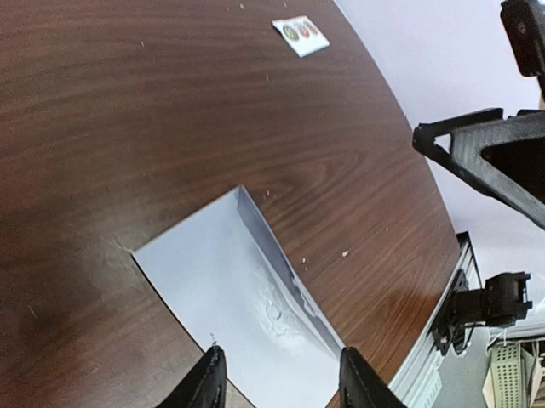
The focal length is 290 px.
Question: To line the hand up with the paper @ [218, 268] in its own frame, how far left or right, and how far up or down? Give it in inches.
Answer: left 2.0 in / down 1.7 in

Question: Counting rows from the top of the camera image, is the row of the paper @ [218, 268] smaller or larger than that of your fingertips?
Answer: smaller

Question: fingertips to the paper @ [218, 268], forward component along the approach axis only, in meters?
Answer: 0.116 m

